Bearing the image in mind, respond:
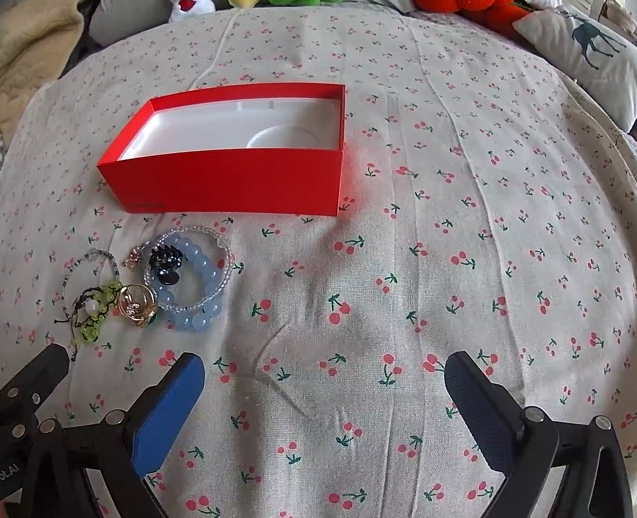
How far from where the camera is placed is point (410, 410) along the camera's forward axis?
0.126m

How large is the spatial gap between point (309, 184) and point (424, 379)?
131 millimetres

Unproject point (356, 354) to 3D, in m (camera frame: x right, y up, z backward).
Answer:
(0.020, -0.050, -0.146)

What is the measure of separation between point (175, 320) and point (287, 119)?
163 millimetres

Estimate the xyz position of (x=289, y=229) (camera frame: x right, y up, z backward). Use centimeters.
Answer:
(-1.9, 2.0, -19.0)

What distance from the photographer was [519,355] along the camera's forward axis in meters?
0.141

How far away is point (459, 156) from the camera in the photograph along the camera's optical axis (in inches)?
8.96

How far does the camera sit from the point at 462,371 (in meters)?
0.085

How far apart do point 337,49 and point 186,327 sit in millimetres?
384

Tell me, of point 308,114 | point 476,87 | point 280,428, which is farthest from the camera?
point 476,87

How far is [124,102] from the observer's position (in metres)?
0.283

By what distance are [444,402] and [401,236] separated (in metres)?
0.108

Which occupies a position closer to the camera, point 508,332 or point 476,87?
point 508,332

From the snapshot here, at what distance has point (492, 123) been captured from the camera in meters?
0.261

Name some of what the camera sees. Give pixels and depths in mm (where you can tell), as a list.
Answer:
- red box (225, 177): 168 mm
- pillow (586, 56)

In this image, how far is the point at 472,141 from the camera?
0.783 feet

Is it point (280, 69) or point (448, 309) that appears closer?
point (448, 309)

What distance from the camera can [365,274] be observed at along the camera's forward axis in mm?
171
